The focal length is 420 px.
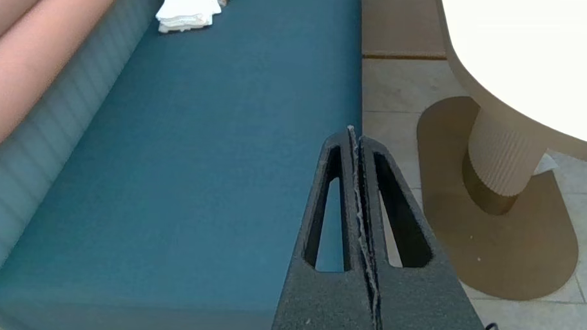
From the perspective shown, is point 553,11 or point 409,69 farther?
point 409,69

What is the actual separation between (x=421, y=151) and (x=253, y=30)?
650 millimetres

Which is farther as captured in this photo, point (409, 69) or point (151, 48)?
point (409, 69)

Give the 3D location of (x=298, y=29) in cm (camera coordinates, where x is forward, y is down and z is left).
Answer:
(98.8, -32.3, -1.2)

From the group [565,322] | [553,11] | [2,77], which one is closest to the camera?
[553,11]

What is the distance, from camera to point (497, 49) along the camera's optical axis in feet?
1.348

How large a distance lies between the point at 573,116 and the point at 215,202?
508 millimetres

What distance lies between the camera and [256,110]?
81.2 cm

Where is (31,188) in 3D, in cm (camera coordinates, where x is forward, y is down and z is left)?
(69.7, 3.8, 42.7)

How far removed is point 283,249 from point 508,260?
28.65 inches

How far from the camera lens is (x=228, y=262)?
61.6 cm

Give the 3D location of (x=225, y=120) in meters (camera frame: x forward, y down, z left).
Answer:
(0.803, -0.086, 0.128)

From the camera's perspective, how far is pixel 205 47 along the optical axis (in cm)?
96.6

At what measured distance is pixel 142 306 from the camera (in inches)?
23.91

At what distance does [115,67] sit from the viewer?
92.4cm

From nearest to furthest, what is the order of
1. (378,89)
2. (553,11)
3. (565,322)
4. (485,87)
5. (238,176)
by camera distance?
(485,87) < (553,11) < (238,176) < (565,322) < (378,89)

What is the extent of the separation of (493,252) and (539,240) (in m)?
0.138

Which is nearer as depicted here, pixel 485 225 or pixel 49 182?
pixel 49 182

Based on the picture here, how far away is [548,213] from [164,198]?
1.026 meters

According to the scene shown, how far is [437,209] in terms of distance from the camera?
1168 mm

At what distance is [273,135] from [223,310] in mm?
320

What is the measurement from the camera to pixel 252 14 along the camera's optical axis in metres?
1.045

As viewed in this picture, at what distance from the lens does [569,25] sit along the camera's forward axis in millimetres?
430
